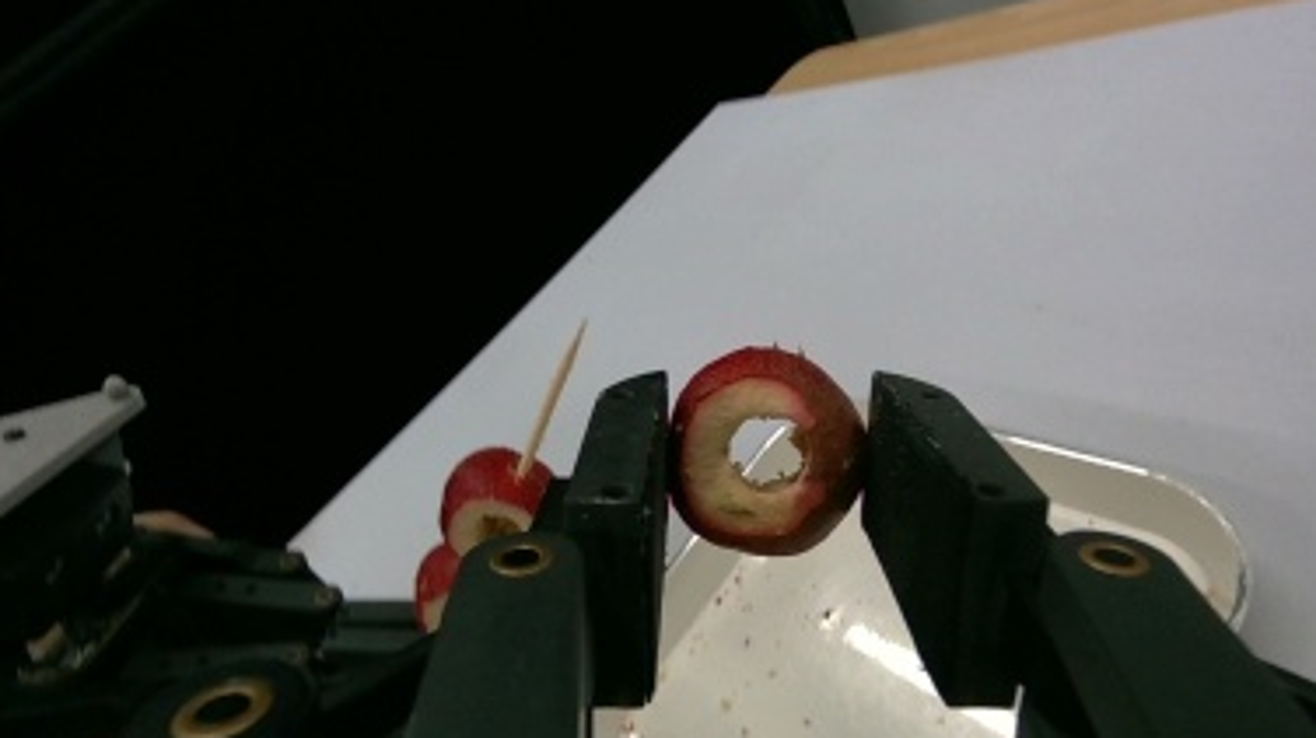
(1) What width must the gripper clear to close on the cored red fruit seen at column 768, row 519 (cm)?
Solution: 2.3
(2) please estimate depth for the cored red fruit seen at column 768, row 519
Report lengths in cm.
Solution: 8.6
